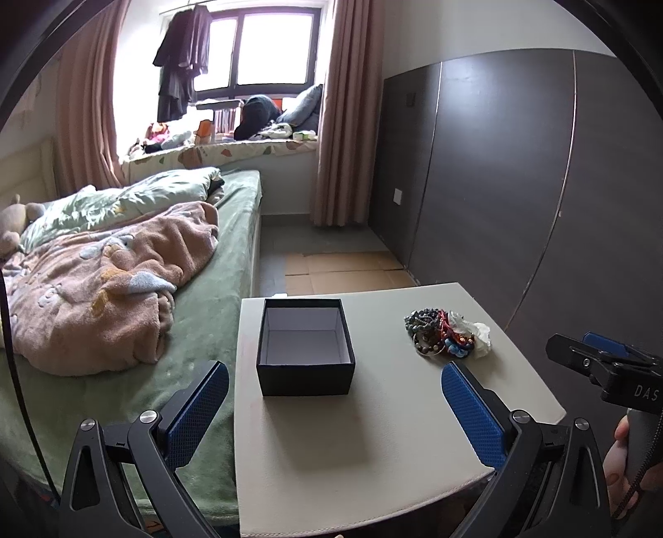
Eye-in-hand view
The distance between the camera and the point at [332, 272] comes out to fifty-four inches.
When the point at [231, 475] and the point at [275, 246] are compared by distance to the camera, the closer is the point at [231, 475].
Checking the point at [281, 275] against the point at [464, 305], the one with less depth is the point at [464, 305].
The point at [454, 436] lies at roughly nine inches from the camera.
The point at [161, 402] appears at a camera distance of nine inches.
distance from the point at [231, 475] to the point at [161, 402] is roughly five inches
